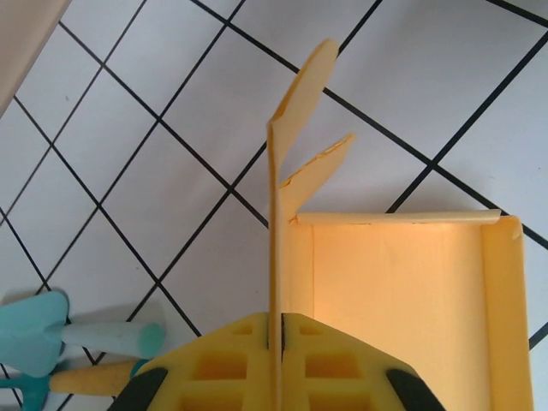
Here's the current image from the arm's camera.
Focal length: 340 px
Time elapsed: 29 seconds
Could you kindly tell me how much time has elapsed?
The time elapsed is 29 seconds.

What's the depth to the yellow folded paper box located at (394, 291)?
Around 20.5 cm

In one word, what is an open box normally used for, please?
Storage

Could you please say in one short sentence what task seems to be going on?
The gripper seems to be folding or assembling a box from a sheet of thin yellow-orange material.

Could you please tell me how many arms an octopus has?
An octopus has eight arms.

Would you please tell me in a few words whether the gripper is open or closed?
Closed on a thin flap

